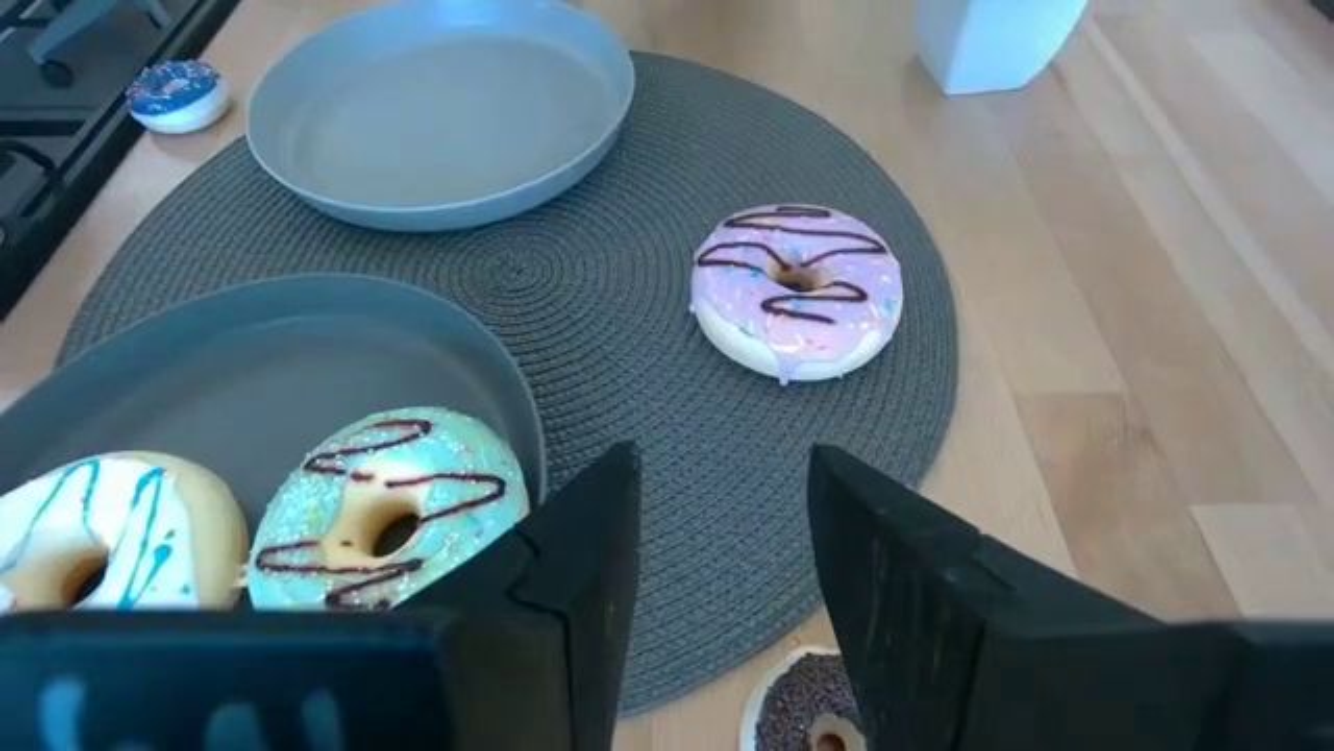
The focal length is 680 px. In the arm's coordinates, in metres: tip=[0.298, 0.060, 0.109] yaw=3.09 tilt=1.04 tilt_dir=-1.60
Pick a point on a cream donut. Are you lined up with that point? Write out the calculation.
Cream donut: pixel (84, 535)
Spot straight below the gripper: (711, 687)
Error right in the image ~ -0.180 m
Error up in the image ~ 0.031 m
Image right, in the arm's axes = (cos(yaw), sin(yaw)) = (cos(3.09), sin(3.09)) = (-0.999, 0.052)
Image up, in the arm's axes = (-sin(yaw), cos(yaw)) = (-0.052, -0.999)
Move = error right * image right + error up * image up = -0.180 * (-0.999, 0.052) + 0.031 * (-0.052, -0.999) = (0.178, -0.040) m
Goal = tip + move = (0.298, 0.060) + (0.178, -0.040) = (0.476, 0.020) m
Distance to move = sqrt(0.178**2 + (-0.040)**2) = 0.182 m
Lined up (within 0.02 m)? 0.182 >= 0.02, so no
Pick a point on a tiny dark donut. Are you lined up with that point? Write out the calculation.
Tiny dark donut: pixel (811, 712)
Spot straight below the gripper: (711, 687)
Error right in the image ~ 0.027 m
Error up in the image ~ -0.010 m
Image right, in the arm's axes = (cos(yaw), sin(yaw)) = (cos(3.09), sin(3.09)) = (-0.999, 0.052)
Image up, in the arm's axes = (-sin(yaw), cos(yaw)) = (-0.052, -0.999)
Move = error right * image right + error up * image up = 0.027 * (-0.999, 0.052) + (-0.010) * (-0.052, -0.999) = (-0.026, 0.011) m
Goal = tip + move = (0.298, 0.060) + (-0.026, 0.011) = (0.272, 0.071) m
Distance to move = sqrt((-0.026)**2 + 0.011**2) = 0.028 m
Lined up (within 0.02 m)? 0.028 >= 0.02, so no
